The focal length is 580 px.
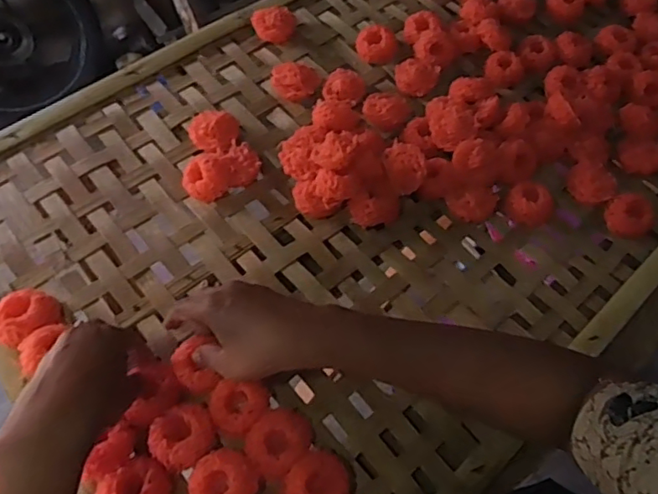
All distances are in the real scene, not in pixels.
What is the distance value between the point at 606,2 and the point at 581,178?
335mm

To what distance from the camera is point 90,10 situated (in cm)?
197.8

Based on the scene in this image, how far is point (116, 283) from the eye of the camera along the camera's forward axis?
60.0 cm

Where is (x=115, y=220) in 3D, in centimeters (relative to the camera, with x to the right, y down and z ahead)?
(-21.9, -3.0, 63.9)

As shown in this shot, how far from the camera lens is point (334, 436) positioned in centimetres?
50.7

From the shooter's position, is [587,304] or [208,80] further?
[208,80]

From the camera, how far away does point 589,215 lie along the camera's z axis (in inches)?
23.45

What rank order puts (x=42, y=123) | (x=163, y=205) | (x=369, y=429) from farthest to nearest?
(x=42, y=123) → (x=163, y=205) → (x=369, y=429)

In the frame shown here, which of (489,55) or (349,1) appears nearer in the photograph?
(489,55)

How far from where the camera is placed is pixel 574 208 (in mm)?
605

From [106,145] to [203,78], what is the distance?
0.141 metres

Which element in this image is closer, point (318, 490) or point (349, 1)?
point (318, 490)

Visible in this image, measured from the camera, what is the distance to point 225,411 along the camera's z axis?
1.655 ft

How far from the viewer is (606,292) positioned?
546mm

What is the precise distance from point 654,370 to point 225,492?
60.11 inches

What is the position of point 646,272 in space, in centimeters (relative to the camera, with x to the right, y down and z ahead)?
(32.6, 2.7, 55.5)

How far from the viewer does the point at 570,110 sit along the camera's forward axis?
61.2 cm

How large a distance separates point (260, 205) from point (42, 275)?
21.6 cm

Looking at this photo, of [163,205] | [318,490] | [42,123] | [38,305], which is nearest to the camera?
[318,490]

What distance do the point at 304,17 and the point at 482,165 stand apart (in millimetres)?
351

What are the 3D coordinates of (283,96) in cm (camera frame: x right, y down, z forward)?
(-5.2, -18.1, 69.9)

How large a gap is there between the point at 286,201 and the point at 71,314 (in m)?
0.228

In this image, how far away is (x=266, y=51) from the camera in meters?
0.758
